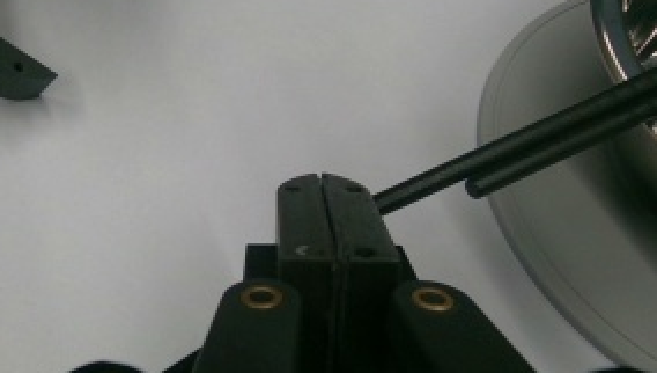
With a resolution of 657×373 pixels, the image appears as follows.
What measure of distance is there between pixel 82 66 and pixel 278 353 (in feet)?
0.536

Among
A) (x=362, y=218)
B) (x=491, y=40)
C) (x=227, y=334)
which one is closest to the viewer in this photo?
(x=227, y=334)

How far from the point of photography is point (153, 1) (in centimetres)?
19.8

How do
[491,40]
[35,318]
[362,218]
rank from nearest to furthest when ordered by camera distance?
[362,218], [35,318], [491,40]

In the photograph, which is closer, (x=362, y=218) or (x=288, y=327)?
(x=288, y=327)

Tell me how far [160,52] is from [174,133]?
0.127 ft

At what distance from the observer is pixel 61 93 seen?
0.174 meters

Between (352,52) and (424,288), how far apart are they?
133mm

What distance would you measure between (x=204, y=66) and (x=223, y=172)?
47 mm

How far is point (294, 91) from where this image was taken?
180 millimetres

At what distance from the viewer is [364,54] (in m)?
0.190

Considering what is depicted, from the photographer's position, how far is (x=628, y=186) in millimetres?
164

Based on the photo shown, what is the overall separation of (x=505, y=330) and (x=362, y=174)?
6.1 cm

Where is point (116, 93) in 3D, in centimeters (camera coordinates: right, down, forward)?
(-7.7, -3.4, 17.5)

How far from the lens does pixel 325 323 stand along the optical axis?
0.256ft

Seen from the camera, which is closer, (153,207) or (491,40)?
(153,207)

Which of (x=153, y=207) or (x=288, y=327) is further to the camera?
(x=153, y=207)

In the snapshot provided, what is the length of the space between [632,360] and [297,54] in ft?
0.457

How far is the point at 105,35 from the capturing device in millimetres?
188

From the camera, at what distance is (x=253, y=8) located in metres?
0.199

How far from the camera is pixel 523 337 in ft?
0.479

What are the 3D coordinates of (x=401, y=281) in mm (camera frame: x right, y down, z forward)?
(11, 14, 78)

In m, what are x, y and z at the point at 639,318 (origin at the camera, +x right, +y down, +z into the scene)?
(0.083, 0.035, 0.146)
